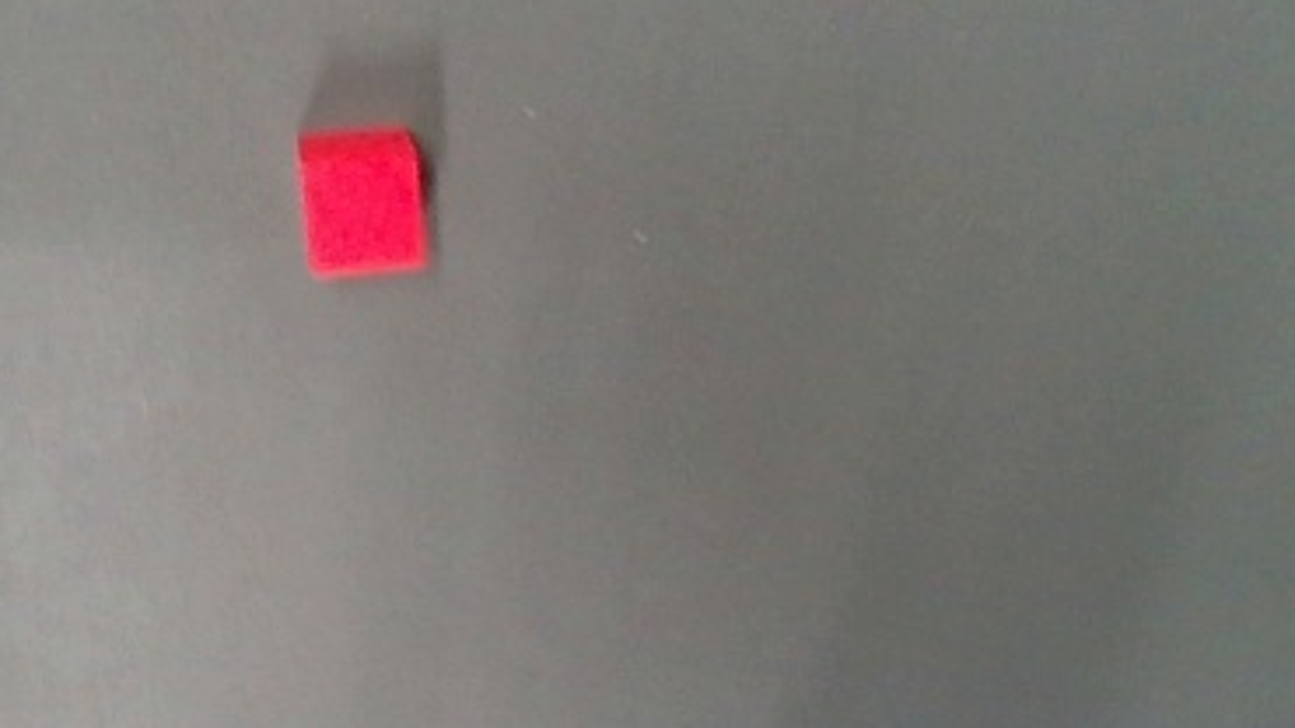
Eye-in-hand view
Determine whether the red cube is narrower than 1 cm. Nope
